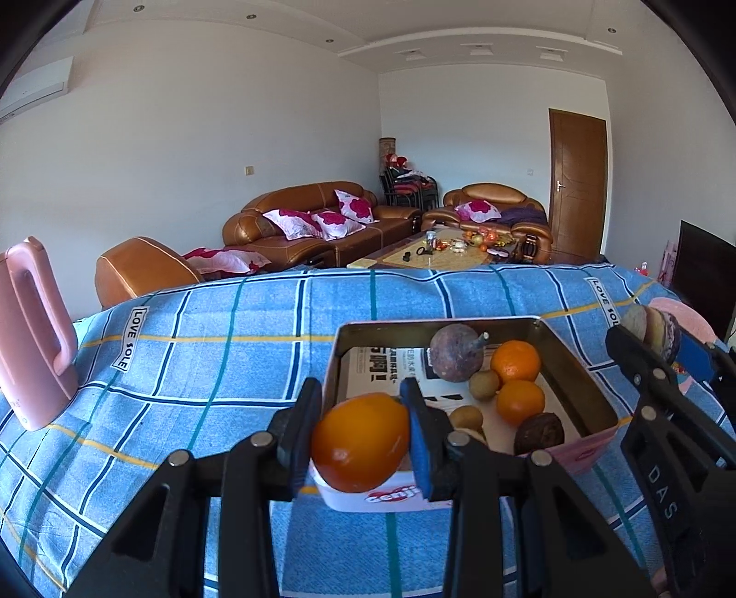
Estimate, in the real 3D scene, the distance from the spot at (498, 472) to the spot at (595, 326). (in meters)
0.31m
How far is the spot at (260, 118) from me, looking through this camera, in meters?
2.19m
Is it the case that the spot at (498, 472) lies farther from the camera than the spot at (275, 209)? Yes or no?
no
What's the z-distance of the spot at (431, 273) from the camera, in meters?
0.33m
